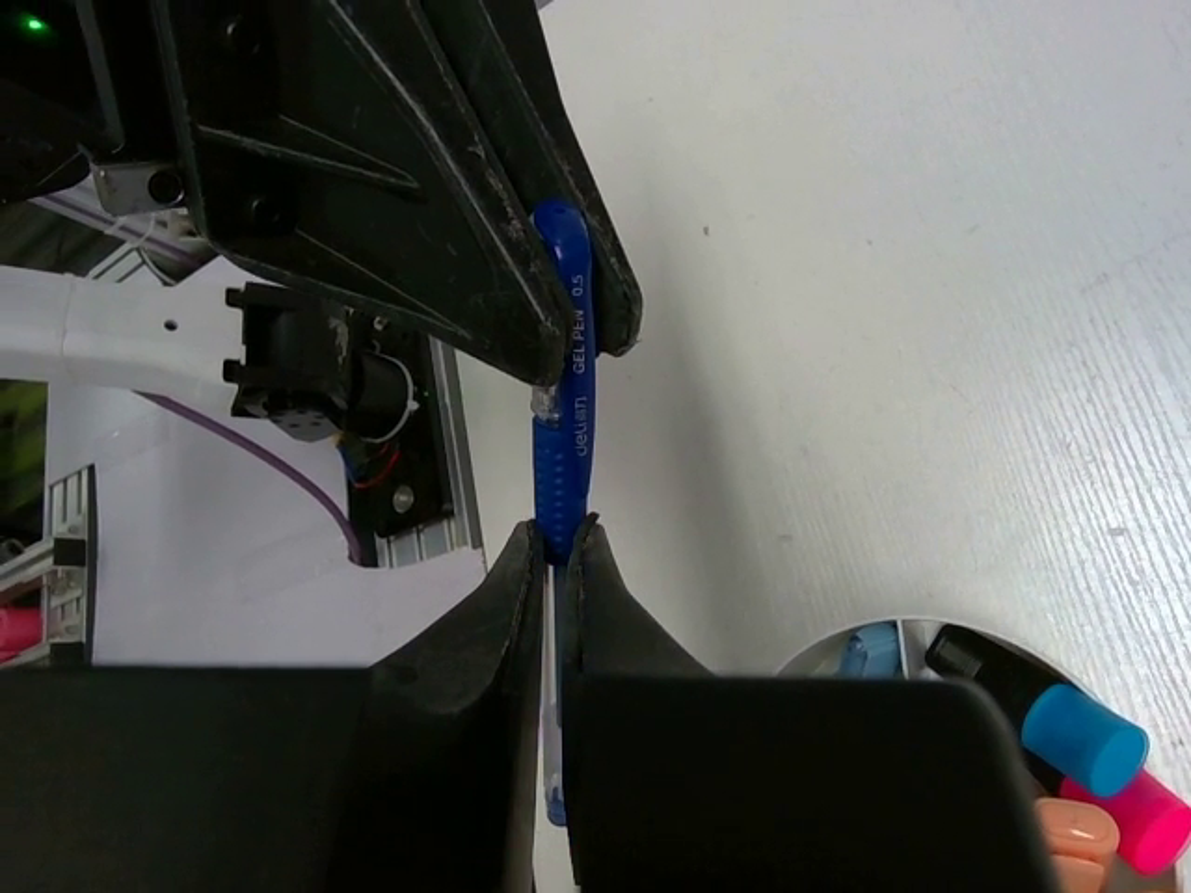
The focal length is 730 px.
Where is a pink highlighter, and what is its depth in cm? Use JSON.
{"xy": [1150, 817], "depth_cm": 22.0}
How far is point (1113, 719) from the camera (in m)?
0.229
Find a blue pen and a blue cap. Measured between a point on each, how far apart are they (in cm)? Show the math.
Blue pen: at (564, 408), depth ≈ 12.5 cm
Blue cap: at (1093, 745), depth ≈ 22.9 cm
Gap in the image plane ≈ 19.1 cm
Depth gap = 22.9 - 12.5 = 10.4 cm
Distance = sqrt(gap in the image plane^2 + depth gap^2) = sqrt(19.1^2 + 10.4^2) = 21.7 cm
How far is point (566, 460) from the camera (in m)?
0.130
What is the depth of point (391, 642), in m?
0.530
